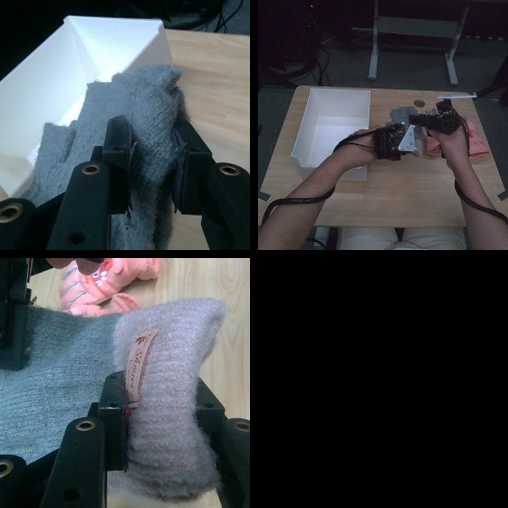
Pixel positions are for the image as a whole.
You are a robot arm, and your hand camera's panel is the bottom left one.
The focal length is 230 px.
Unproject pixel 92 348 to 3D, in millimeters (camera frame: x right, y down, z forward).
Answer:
(-18, -20, 127)

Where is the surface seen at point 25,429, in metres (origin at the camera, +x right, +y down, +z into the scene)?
(-0.050, 0.023, 0.114)

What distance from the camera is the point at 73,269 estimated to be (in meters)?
0.414

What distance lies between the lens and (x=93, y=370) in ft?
0.395

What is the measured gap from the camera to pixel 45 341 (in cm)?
13.5

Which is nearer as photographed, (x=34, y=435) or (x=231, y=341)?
(x=34, y=435)

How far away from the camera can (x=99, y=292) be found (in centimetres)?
38.4

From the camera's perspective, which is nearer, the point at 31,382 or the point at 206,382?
the point at 31,382

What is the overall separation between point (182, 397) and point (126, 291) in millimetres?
354

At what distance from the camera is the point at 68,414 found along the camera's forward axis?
0.113 metres

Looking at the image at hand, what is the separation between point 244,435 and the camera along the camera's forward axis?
67 mm

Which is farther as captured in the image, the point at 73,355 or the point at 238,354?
the point at 238,354

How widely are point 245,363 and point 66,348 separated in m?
0.224

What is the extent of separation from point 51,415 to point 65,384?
1.8 centimetres

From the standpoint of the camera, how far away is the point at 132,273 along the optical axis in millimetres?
355

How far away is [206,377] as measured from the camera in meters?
0.285

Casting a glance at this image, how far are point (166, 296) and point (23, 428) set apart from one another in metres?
0.306
